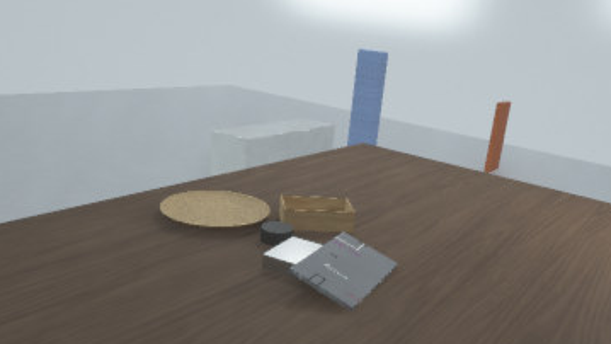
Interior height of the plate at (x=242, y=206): 1.1 centimeters
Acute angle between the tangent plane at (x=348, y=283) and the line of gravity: 74 degrees
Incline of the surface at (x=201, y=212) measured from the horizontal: 0 degrees
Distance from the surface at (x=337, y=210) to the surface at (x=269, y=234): 17.8 centimeters
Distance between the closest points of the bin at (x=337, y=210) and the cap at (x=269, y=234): 1.9 centimeters
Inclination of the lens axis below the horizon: 15 degrees
